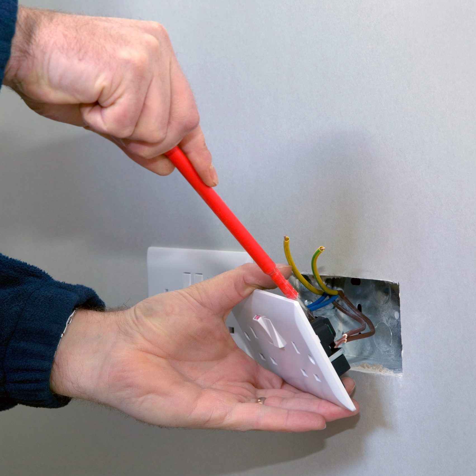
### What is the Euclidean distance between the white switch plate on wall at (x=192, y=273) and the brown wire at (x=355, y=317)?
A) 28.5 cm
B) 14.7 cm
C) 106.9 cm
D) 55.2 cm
B) 14.7 cm

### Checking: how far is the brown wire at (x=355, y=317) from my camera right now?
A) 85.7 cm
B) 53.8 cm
B) 53.8 cm

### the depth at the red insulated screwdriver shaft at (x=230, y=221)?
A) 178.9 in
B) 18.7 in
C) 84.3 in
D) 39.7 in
B) 18.7 in

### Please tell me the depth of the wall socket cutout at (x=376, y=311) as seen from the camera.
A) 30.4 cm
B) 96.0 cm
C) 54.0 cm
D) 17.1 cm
C) 54.0 cm

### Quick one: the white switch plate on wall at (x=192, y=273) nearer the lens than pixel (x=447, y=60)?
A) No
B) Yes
A) No

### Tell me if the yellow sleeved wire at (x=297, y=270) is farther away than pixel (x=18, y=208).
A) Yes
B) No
B) No

